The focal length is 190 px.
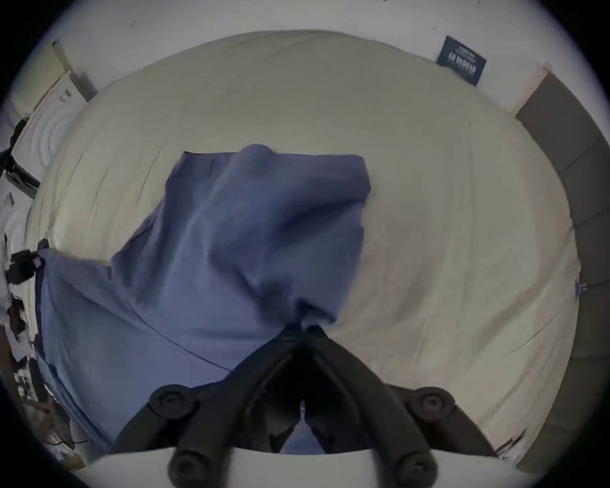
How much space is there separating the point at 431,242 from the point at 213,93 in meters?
0.31

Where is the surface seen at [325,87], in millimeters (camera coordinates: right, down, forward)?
(25, -194, 181)

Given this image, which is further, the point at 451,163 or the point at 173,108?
the point at 173,108

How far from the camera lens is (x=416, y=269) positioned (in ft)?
0.40

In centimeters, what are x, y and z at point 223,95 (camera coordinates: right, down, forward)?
(-10.9, -19.8, 18.3)

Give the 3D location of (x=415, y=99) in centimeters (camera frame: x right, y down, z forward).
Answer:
(15.8, -20.6, 18.5)

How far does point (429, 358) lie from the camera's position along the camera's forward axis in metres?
0.10

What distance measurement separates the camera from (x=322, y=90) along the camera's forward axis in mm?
178

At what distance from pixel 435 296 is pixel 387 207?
7.8cm

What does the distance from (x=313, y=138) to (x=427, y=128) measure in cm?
14.3

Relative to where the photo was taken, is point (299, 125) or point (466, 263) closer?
point (466, 263)

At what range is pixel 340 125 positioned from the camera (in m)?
0.16

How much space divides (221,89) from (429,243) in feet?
1.02

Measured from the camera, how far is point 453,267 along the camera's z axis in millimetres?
121

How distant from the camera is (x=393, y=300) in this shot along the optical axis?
0.381 ft

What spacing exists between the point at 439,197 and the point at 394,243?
70 mm

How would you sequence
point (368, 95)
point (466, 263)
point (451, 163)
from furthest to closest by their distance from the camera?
point (368, 95) > point (451, 163) > point (466, 263)

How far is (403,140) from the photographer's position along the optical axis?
6.10 inches

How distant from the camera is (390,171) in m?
0.14

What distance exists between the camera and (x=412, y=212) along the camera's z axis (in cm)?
13.3

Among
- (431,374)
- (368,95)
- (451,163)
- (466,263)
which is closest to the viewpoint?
(431,374)

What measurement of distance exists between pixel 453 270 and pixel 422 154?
11.5 cm

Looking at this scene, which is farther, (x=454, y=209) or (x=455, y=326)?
(x=454, y=209)
